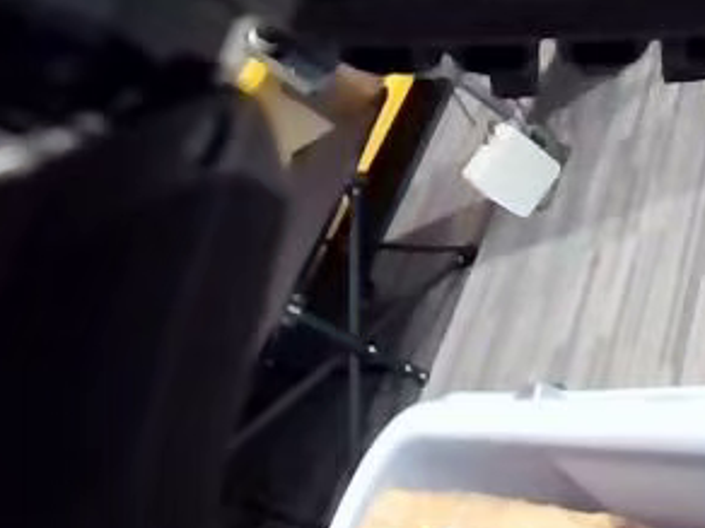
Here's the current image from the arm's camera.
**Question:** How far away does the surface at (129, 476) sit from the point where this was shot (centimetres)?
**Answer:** 6.8 cm

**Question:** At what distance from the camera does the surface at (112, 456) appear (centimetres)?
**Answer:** 6.5 cm

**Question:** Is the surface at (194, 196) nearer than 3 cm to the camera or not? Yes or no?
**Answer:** No

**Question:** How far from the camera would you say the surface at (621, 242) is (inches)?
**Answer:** 46.8 in

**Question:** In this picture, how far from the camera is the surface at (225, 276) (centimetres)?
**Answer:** 6.6 cm

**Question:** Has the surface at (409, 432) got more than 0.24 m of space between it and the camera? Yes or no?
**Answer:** Yes

